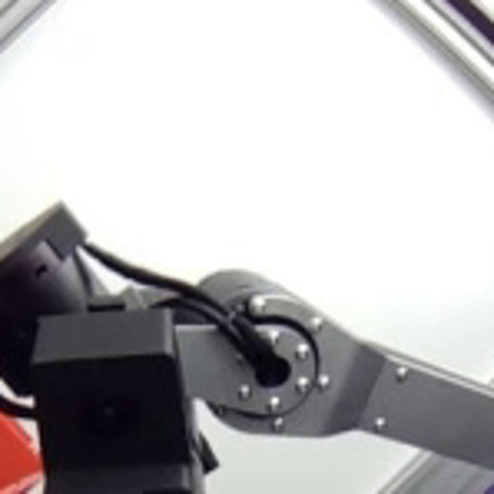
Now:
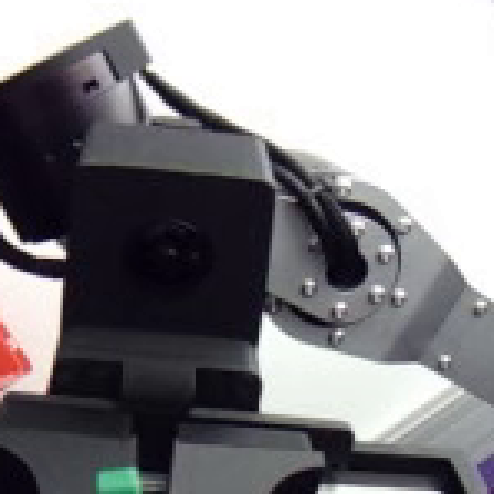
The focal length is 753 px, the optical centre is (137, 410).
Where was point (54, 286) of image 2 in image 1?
hidden
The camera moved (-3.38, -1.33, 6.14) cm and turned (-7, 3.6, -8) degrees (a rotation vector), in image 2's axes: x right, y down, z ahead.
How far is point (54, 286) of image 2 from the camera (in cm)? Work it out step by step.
Match in image 1: hidden, so can't triangulate
Estimated depth: about 77.4 cm
